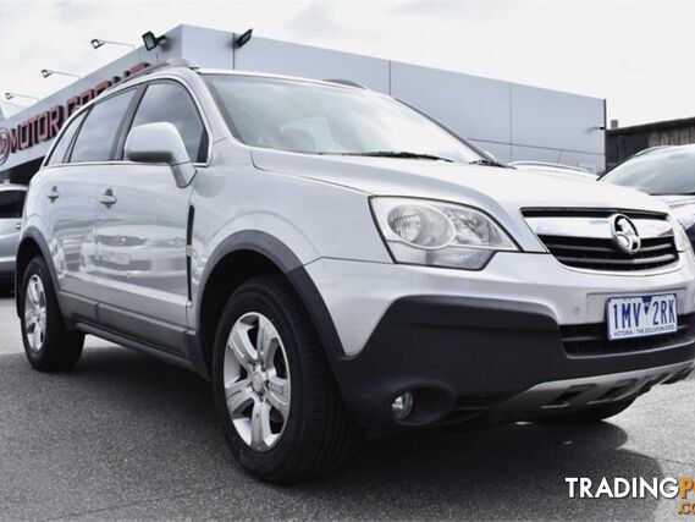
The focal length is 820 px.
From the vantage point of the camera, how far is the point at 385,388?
99.8 inches

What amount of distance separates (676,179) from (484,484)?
421 cm

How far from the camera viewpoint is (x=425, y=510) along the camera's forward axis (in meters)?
2.75

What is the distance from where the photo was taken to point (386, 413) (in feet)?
8.38

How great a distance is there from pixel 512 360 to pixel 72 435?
7.10ft

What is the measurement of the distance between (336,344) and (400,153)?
110 cm

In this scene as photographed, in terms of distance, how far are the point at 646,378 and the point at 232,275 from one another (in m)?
1.62

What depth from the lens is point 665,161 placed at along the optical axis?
6737mm

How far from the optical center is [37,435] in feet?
12.2

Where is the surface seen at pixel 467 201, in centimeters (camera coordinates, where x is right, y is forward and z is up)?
(39, 267, 20)

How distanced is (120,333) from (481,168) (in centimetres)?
205

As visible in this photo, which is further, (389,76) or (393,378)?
(389,76)

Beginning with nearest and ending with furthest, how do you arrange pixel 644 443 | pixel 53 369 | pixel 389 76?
pixel 644 443 < pixel 53 369 < pixel 389 76

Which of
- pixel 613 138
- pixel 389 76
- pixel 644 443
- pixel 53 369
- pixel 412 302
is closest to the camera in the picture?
pixel 412 302

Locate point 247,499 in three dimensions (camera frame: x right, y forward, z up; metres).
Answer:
(-0.35, 2.86, -0.83)

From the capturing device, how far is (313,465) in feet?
9.16

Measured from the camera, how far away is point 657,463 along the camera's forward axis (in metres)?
3.26

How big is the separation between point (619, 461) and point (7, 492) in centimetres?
235

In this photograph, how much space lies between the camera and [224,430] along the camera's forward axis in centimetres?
319

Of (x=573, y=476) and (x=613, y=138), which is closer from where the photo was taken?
(x=573, y=476)

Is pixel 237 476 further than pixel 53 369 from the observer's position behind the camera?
No

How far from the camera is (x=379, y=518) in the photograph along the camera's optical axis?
268 centimetres

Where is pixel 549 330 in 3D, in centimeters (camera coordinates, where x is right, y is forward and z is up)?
(63, 255, -22)
